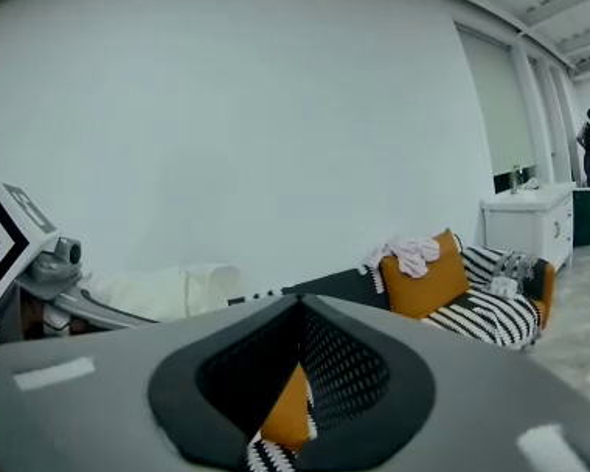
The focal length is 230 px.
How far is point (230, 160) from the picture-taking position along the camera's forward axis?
3.377 ft

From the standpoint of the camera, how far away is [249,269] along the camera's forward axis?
1.127 m

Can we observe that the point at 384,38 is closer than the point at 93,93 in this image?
No

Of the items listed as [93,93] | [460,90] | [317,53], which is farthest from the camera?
[460,90]

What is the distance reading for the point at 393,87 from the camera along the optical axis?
1.196 meters

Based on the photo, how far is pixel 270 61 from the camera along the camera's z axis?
0.996 metres

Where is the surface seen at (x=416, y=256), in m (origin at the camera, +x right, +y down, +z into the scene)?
(0.586, 0.117, 1.072)

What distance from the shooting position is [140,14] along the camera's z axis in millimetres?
771

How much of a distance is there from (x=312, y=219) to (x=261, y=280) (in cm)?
38.9

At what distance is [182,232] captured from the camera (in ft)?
3.353

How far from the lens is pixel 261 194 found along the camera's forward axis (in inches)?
42.93

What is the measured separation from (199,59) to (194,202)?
717 millimetres

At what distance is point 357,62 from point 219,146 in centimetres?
95.2

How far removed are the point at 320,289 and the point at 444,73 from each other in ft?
5.791

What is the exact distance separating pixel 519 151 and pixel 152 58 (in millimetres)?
3470

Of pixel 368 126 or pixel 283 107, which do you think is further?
pixel 368 126

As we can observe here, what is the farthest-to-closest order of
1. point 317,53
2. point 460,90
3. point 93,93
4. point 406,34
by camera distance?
point 460,90 > point 406,34 > point 317,53 > point 93,93

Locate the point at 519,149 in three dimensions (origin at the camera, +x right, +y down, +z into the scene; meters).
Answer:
(2.586, -0.862, 1.924)

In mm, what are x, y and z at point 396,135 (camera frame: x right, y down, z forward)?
(613, -582, 1240)

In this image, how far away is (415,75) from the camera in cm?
122.8

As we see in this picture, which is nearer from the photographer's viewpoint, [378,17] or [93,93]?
[93,93]

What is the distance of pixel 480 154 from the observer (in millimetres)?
1468

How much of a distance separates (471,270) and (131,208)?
1924 millimetres
